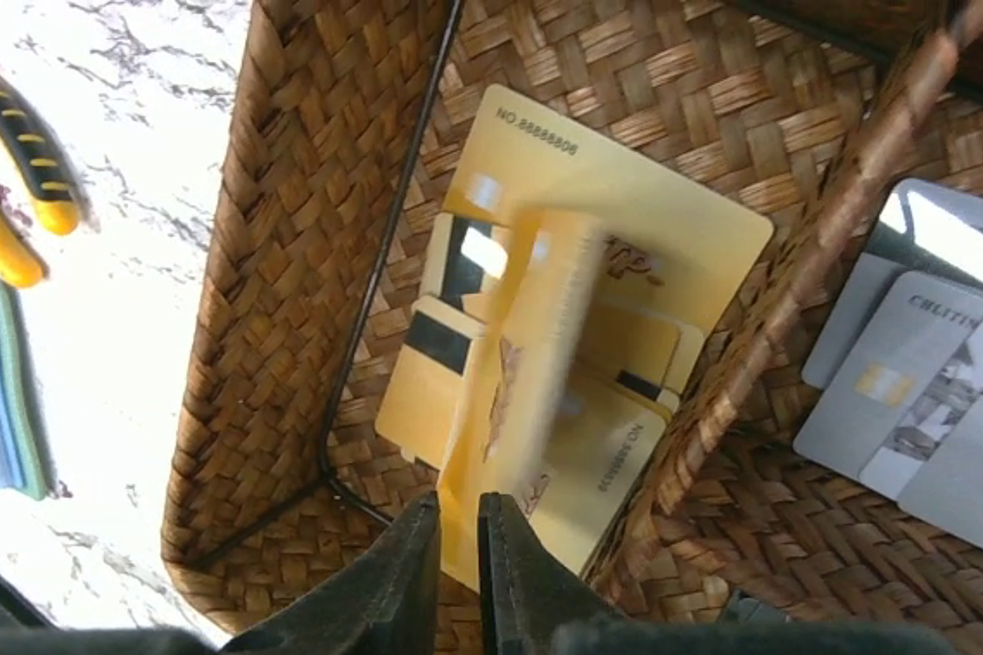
<question>Tell me how much farther the gripper must advance to line up with the grey credit card at (959, 237). In cm, please.</question>
<answer>~5.0 centimeters</answer>
<question>how far till the fingertips are even with the tan gold card at (526, 154)
In cm, please.</question>
<answer>~9.5 centimeters</answer>
<question>Left or right of the claw is the grey credit card at (959, 237)?</question>
<answer>right</answer>
<question>Measure the sideways offset of the tan gold card at (526, 154) from the jaws. In cm, please.</question>
<answer>1.6 centimeters to the right</answer>
